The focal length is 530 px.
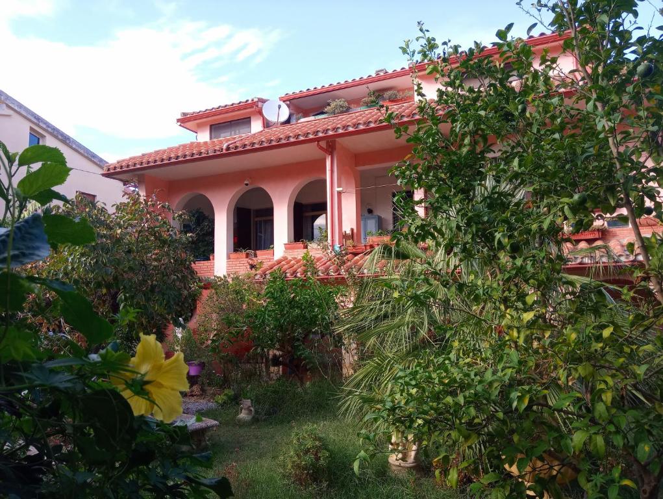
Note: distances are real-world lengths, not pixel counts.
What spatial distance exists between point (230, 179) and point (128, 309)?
457 inches

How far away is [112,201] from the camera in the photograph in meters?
21.6

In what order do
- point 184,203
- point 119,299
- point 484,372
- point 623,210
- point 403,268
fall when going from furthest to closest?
point 184,203 → point 623,210 → point 119,299 → point 403,268 → point 484,372

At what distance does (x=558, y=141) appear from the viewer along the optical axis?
7.84ft

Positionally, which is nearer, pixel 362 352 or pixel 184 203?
pixel 362 352

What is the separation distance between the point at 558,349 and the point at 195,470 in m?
1.72

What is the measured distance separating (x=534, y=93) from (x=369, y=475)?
384cm

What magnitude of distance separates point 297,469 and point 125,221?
14.3 ft

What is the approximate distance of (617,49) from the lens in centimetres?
246

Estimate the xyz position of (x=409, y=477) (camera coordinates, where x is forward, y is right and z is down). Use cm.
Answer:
(501, 74, 217)

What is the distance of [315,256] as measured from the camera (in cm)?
1076

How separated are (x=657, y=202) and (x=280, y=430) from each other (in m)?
5.92

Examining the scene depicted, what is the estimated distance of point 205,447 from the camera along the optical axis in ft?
21.2

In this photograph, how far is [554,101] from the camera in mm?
2531

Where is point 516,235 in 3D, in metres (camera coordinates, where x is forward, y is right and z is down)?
(2.53, 0.89, -0.07)

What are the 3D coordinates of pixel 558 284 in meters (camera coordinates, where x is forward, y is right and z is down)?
(2.75, 1.18, 0.18)

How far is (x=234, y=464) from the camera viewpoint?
563cm

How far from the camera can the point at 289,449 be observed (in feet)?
17.1

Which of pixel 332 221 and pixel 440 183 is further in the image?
pixel 332 221

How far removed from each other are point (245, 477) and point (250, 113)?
11.2 meters

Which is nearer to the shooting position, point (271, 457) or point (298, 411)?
point (271, 457)

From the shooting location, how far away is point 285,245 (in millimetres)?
11305

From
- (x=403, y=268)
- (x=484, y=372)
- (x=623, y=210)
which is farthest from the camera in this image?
(x=623, y=210)
